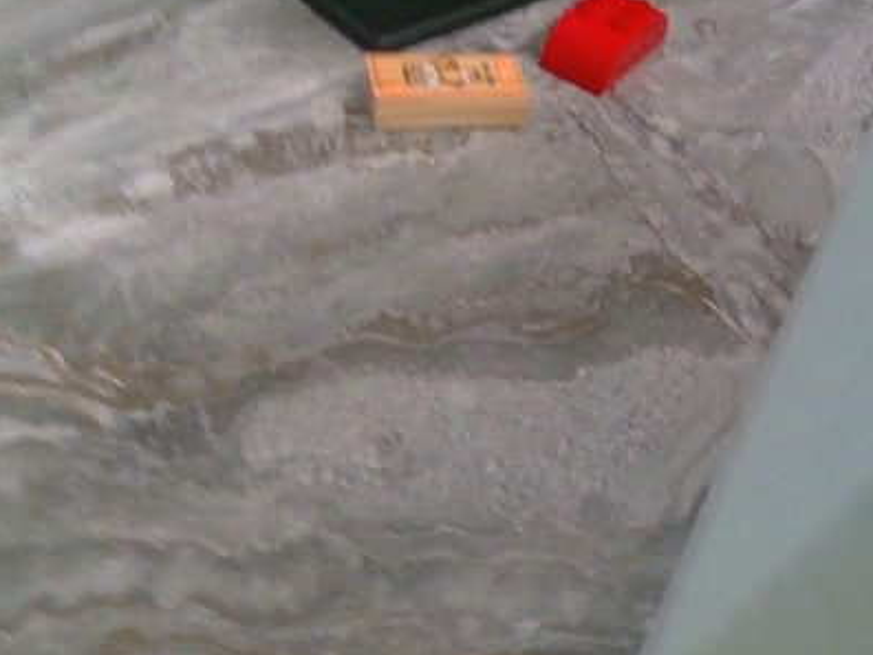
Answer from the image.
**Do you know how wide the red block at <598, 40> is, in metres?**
0.036 meters

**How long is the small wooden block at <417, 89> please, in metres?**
0.060 meters

